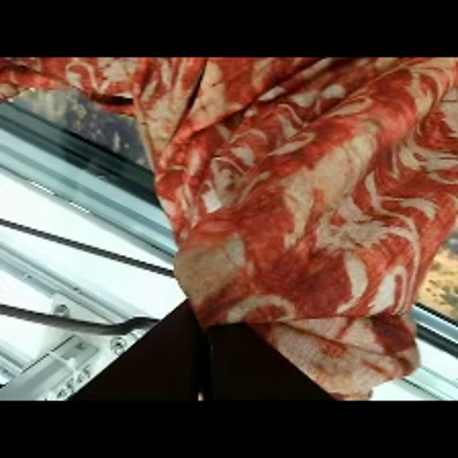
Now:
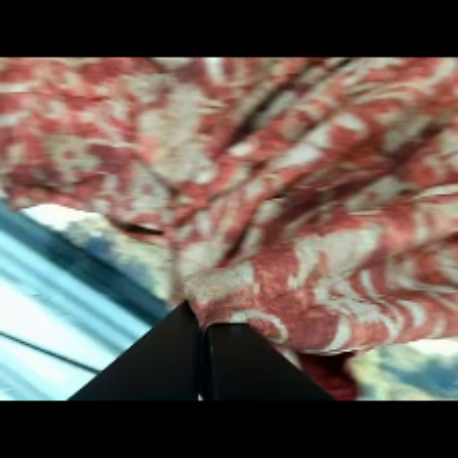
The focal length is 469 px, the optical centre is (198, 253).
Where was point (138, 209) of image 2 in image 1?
[110, 78]
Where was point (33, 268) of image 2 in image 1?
[30, 160]
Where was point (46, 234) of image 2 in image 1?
[34, 122]
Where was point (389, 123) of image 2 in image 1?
out of view
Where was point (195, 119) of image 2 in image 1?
out of view
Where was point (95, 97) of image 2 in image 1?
out of view
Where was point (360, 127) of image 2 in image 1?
out of view
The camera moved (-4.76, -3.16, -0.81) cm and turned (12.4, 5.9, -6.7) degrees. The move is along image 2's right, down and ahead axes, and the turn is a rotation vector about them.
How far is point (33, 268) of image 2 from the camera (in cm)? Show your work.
Same point in image 1: (30, 160)
Lens distortion: small
Without the rotation = (30, 160) rotated by (-12.4, -5.9, 6.7) degrees = (-15, 239)
Disparity in x = -15 - 33 = -48 px
Pixels from centre = -15 - 198 = -213 px
Depth = (focal length · move right - pixels from centre · move ahead) / disparity = (469 · (-4.76) - (-213) · (-0.81)) / (-48) = (-2232.44 - 172.53) / (-48) = -2404.97 / (-48) = 50.1 cm
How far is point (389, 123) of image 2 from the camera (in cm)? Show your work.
Same point in image 1: out of view, so can't triangulate
Estimated depth ≈ 35.2 cm
